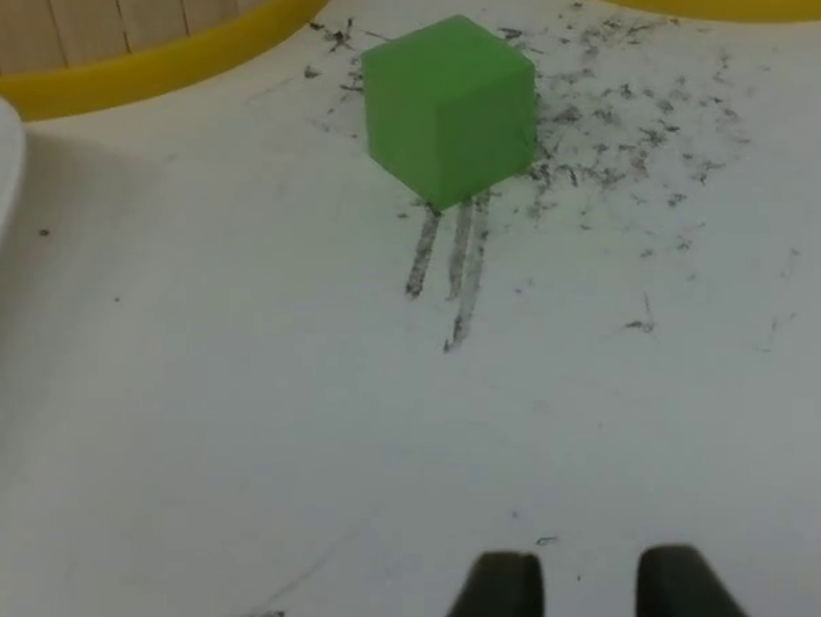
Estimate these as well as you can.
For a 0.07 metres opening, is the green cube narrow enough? Yep.
